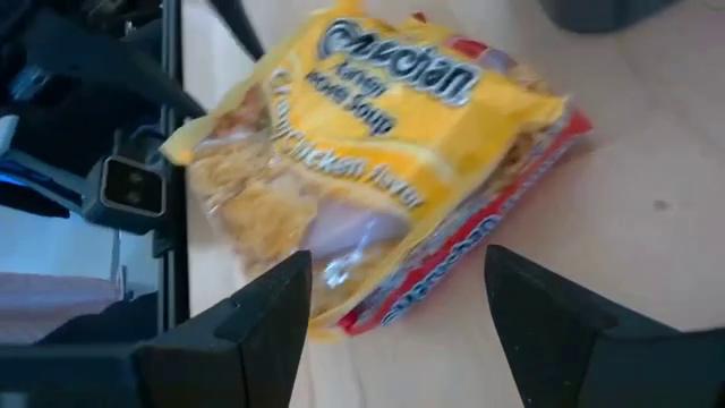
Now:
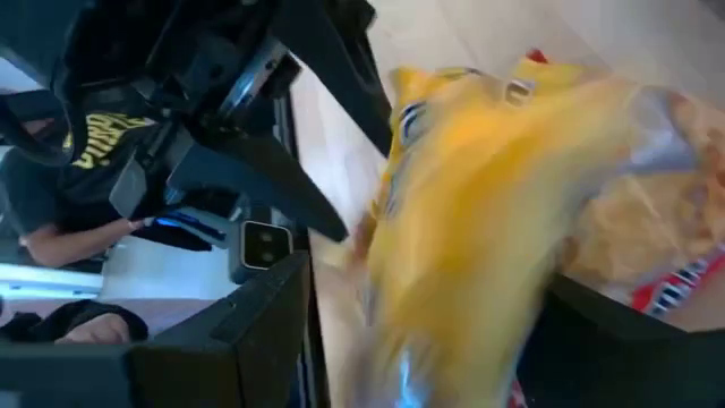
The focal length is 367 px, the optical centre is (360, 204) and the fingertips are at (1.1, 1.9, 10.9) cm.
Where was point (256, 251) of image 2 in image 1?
[121, 187]
